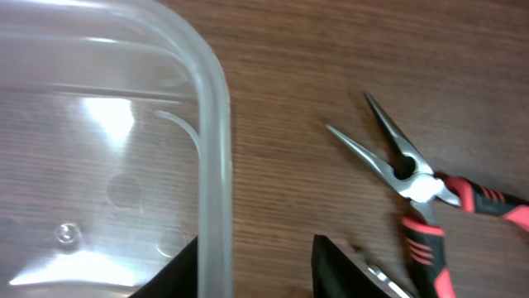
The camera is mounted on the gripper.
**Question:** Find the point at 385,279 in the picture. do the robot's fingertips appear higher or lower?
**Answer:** In the picture, the robot's fingertips appear higher than the point at 385,279.

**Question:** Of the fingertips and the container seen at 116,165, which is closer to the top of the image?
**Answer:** The container seen at 116,165 is closer to the top edge than the fingertips.

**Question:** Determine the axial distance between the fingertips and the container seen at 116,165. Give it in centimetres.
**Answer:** The container seen at 116,165: 5.9 centimetres.

